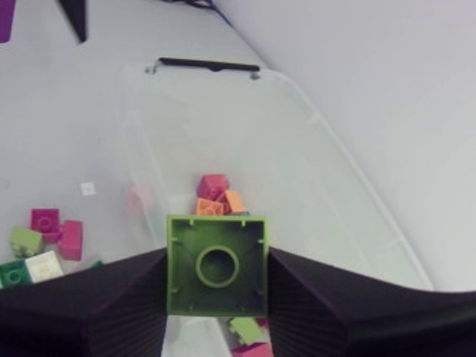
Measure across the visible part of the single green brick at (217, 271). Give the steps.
Real span ~ 3.2 cm
Edge pixels: (217, 216), (217, 317)
Span in the image = 317 - 216 = 101 px
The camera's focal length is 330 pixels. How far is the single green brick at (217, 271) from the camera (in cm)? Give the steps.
Depth = focal length * real span / span in the image = 330 * 3.2 / 101 = 10.5 cm
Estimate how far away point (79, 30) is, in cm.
18.2
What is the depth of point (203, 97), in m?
0.317
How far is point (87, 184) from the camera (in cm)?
37.5
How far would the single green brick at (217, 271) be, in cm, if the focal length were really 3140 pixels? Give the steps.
Depth = focal length * real span / span in the image = 3140 * 3.2 / 101 = 99.5 cm
